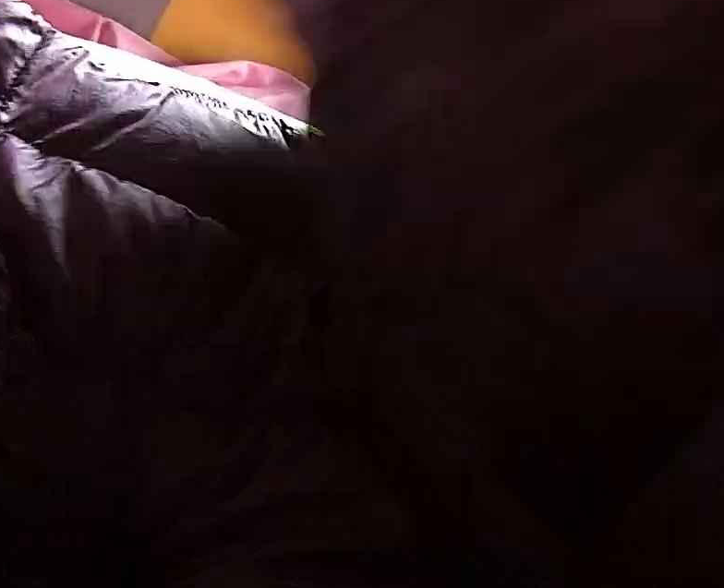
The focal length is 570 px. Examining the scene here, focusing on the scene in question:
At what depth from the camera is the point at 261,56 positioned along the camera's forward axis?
3.192 ft

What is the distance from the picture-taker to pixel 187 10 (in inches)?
34.24

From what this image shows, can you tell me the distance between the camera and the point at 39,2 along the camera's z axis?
0.718 metres

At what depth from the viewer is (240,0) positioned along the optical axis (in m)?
0.902
